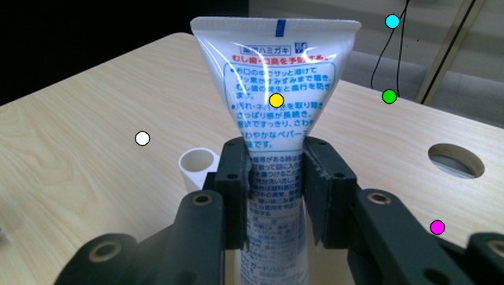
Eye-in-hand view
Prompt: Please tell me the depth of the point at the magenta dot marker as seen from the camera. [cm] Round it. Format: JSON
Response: {"answer_cm": 22}

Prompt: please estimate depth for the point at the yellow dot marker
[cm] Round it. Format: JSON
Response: {"answer_cm": 9}

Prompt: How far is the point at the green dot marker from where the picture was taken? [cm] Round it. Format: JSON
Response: {"answer_cm": 36}

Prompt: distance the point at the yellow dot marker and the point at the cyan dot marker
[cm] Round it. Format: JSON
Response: {"answer_cm": 138}

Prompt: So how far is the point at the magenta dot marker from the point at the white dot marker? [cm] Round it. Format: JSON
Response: {"answer_cm": 32}

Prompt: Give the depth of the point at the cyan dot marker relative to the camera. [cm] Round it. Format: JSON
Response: {"answer_cm": 119}

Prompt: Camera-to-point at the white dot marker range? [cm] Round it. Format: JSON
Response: {"answer_cm": 32}

